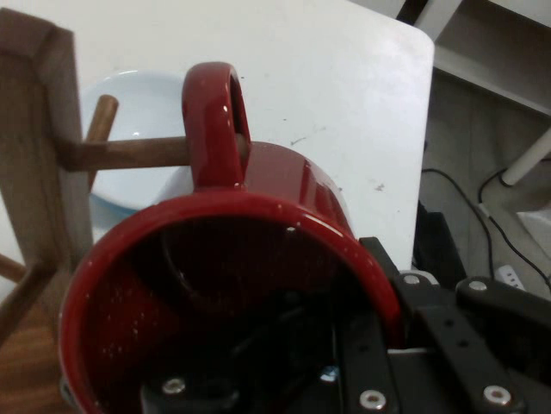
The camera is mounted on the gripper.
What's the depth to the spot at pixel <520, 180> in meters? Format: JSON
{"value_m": 1.411}
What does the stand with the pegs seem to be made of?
Wood
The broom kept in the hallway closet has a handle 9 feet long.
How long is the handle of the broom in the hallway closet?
The broom's handle is 9 feet long.
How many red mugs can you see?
Just one
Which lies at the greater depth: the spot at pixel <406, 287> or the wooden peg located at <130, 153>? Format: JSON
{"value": "wooden peg located at <130, 153>"}
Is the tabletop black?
No, it's white
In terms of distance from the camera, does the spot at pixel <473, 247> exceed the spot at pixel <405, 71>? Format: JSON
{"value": true}
